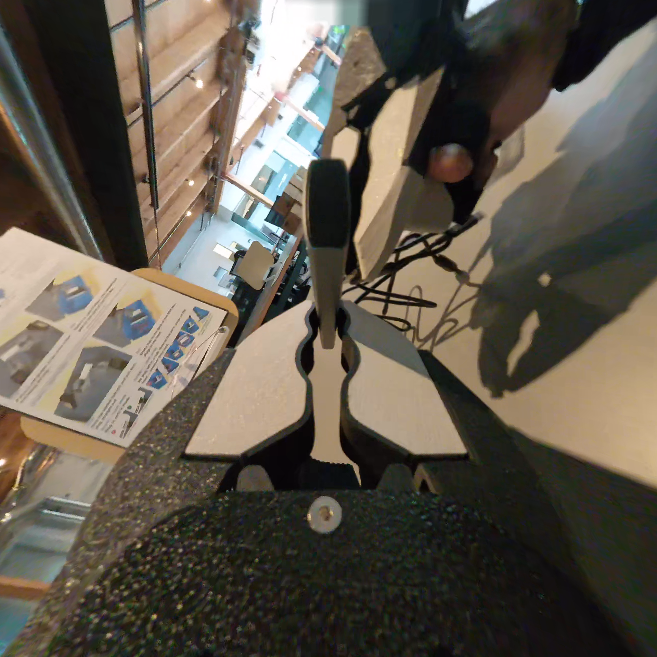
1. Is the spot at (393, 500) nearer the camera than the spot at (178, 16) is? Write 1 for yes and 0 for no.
1
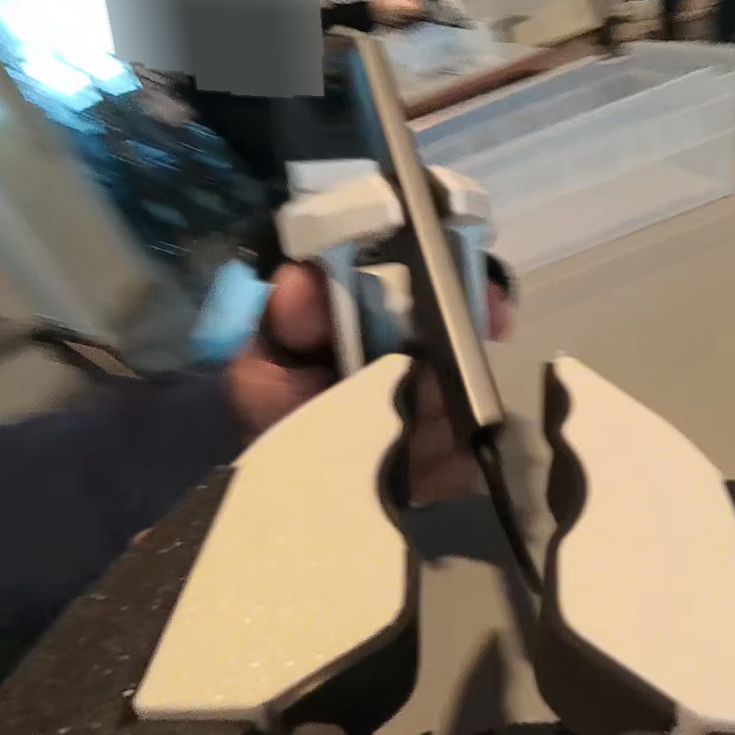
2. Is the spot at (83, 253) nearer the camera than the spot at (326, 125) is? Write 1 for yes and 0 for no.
0
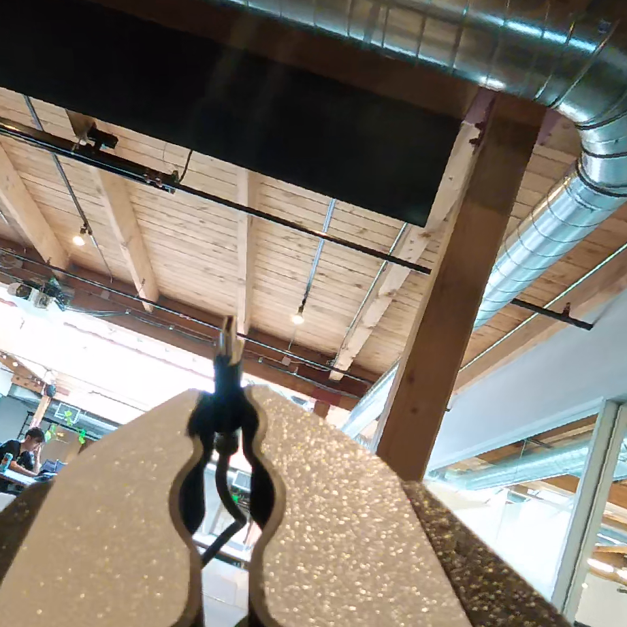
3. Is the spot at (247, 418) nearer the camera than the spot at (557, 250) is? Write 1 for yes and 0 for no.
1
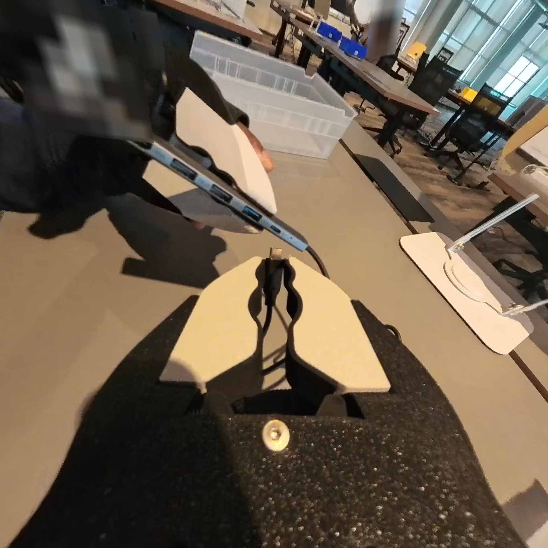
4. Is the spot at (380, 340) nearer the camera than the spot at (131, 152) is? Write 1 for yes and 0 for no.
1
